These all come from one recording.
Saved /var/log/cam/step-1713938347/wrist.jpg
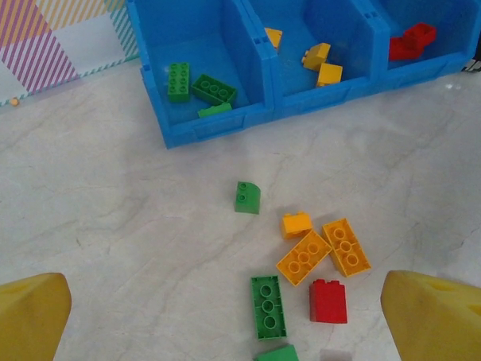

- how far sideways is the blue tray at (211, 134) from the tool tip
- 1.5 cm to the left
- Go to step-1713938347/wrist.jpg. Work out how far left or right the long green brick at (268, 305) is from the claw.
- 5.0 cm to the right
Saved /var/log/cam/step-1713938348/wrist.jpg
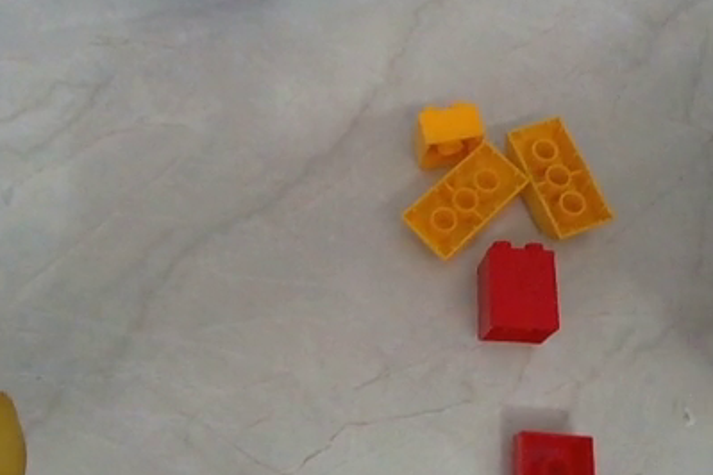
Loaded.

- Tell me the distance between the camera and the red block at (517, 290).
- ~32.6 cm
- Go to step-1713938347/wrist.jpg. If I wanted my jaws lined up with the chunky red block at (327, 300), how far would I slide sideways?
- 11.2 cm to the right
